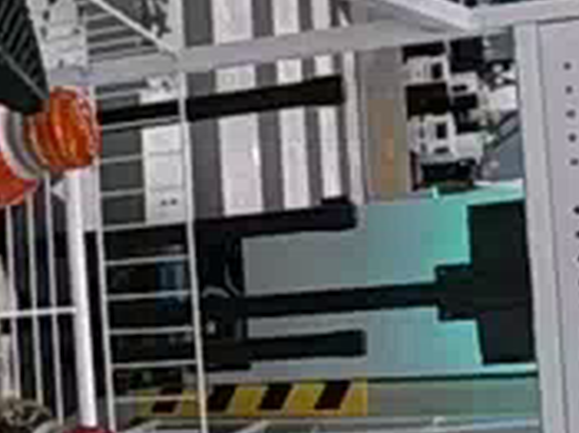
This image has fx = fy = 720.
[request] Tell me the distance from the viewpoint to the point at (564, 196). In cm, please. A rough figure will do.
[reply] Estimated at 47cm.
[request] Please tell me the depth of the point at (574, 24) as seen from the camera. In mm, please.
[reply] About 478mm from the camera.
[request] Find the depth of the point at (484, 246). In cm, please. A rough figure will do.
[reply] It's 140cm away.
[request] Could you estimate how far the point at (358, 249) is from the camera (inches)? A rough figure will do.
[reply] Somewhere near 88in.
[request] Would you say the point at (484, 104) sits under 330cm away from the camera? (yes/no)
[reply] No
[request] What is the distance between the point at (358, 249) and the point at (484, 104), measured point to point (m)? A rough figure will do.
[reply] My estimate is 5.74m.
